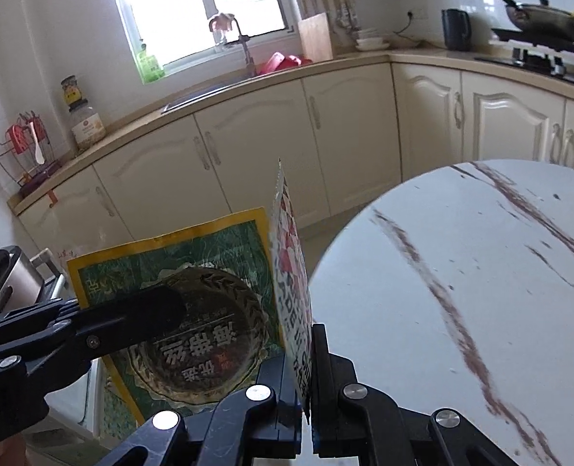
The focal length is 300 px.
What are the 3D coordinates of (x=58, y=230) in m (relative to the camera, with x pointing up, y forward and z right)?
(0.032, 0.912, -0.895)

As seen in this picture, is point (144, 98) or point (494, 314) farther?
point (144, 98)

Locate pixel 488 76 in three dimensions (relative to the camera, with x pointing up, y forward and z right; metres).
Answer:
(0.482, 0.644, 0.585)

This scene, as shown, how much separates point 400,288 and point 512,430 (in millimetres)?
132

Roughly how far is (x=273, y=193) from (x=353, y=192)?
1.254 ft

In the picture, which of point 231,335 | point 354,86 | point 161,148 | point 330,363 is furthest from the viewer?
point 354,86

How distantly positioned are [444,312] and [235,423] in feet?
0.556

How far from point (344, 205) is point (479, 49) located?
105.4cm

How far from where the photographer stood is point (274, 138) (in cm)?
107.6

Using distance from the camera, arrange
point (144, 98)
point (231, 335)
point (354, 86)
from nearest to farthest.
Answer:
point (231, 335)
point (354, 86)
point (144, 98)

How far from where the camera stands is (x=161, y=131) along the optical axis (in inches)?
36.13

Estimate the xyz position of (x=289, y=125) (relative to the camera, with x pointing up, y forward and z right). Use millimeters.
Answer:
(406, 1068, 7)

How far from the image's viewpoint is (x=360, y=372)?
0.542 feet

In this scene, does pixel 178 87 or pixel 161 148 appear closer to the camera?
pixel 161 148

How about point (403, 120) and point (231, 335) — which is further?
point (403, 120)

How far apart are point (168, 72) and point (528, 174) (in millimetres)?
1542

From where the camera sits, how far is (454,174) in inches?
12.47

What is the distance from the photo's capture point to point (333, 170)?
1236mm

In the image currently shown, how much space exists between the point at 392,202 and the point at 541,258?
164mm

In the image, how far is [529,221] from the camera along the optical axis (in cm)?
22.2

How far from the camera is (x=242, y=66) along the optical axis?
1.318 metres

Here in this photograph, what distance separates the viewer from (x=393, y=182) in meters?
1.383

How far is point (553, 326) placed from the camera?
137mm
